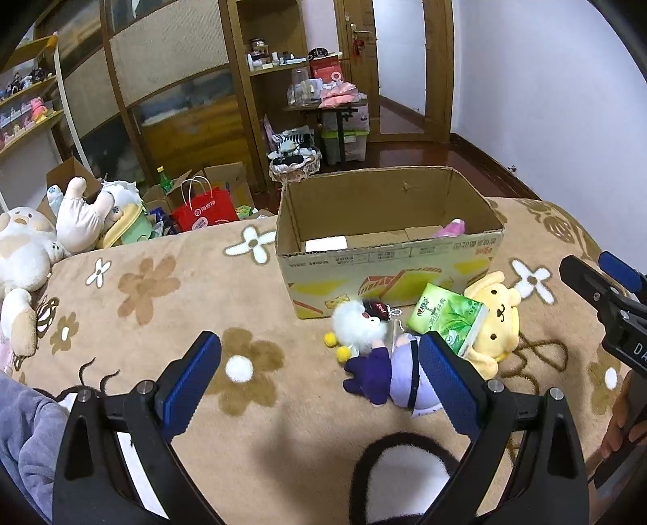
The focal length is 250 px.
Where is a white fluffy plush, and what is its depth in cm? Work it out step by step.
Pixel: (356, 330)
Opposite edges: (340, 343), (368, 315)
Apparent size = √((368 − 340)² + (343 − 315)²) = 40 px
Physical size ≈ 4.1 cm
Distance from the camera = focal length × physical size / apparent size = 250 × 4.1 / 40 = 25.6 cm
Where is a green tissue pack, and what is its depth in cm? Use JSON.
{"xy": [445, 312], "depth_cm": 21.2}
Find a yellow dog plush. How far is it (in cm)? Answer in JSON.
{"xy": [497, 338], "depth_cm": 19.0}
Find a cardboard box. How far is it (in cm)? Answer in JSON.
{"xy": [387, 212], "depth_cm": 35.5}
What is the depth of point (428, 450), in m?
0.173
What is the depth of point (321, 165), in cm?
147.4
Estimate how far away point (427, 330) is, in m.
0.223
